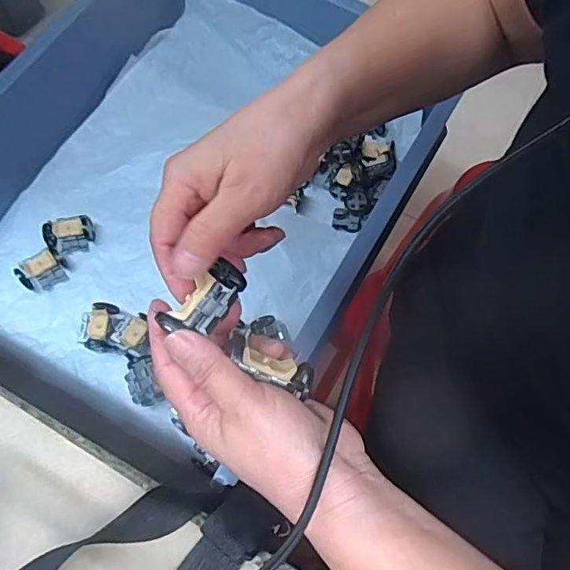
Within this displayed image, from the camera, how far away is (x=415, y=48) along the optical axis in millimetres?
317

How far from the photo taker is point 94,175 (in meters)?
0.65

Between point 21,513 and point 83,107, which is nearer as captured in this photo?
point 21,513

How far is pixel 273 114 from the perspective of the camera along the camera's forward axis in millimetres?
276

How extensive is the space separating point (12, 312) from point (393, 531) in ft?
1.65

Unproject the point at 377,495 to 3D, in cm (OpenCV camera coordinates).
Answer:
(4.5, 10.2, 24.3)

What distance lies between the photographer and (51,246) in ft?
1.99

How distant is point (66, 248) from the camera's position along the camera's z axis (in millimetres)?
613

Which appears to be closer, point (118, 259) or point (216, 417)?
point (216, 417)

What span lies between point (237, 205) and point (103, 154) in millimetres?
449

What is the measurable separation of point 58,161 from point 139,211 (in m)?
0.11

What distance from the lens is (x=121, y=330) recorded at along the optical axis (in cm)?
56.3

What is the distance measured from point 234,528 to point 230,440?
50 millimetres

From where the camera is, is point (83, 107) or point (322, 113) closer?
point (322, 113)

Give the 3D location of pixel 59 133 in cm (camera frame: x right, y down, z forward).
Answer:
(-26.0, -17.3, 64.6)

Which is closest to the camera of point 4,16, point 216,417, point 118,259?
point 216,417

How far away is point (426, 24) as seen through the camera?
31.5 cm

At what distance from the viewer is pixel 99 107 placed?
67.2cm

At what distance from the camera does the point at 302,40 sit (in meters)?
0.68

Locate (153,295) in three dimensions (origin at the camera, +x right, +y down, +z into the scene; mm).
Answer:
(-144, 14, 597)

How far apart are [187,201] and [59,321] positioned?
1.208 ft

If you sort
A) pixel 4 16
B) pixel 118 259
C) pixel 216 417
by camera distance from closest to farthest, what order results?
pixel 216 417, pixel 118 259, pixel 4 16

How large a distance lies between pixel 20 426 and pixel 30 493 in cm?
3.5
